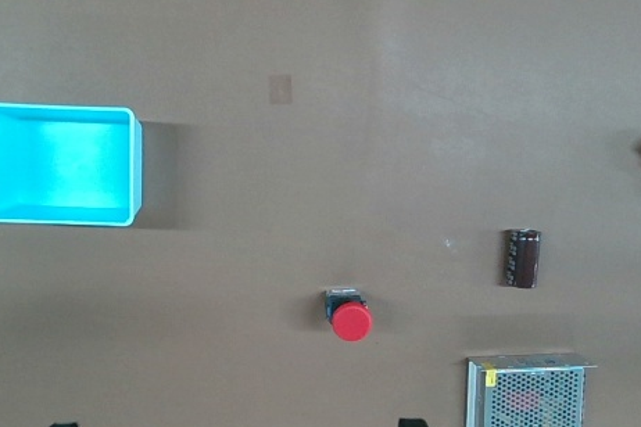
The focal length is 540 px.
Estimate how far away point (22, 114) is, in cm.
51.6
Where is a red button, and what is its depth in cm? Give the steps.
Pixel: (353, 320)
Opposite edges: (338, 307), (366, 335)
Apparent span = √((366 − 338)² + (335 − 307)²) = 40 px
Real span ≈ 3.8 cm
Depth = focal length × real span ÷ apparent span = 540 × 3.8 ÷ 40 = 51.3 cm
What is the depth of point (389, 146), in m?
0.571
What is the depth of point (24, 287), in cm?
57.5
